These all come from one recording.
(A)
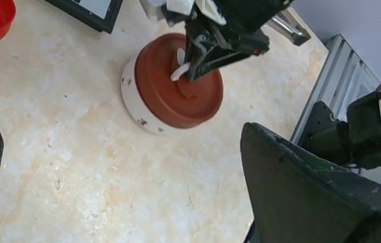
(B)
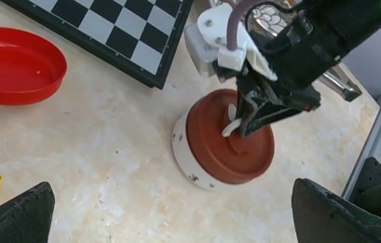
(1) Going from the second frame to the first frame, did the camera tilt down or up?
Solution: Down.
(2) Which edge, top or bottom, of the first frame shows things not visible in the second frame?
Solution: Bottom.
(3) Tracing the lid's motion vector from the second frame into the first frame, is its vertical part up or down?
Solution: Up.
